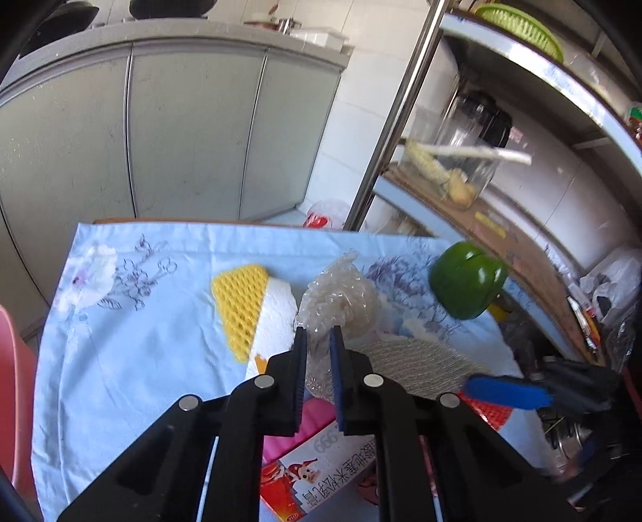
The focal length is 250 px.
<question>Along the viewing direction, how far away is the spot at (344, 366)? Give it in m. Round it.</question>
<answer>0.09 metres.</answer>
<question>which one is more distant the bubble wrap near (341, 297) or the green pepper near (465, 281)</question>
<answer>The green pepper.</answer>
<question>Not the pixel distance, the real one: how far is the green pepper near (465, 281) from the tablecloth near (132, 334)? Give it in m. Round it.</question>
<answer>0.32 metres.</answer>
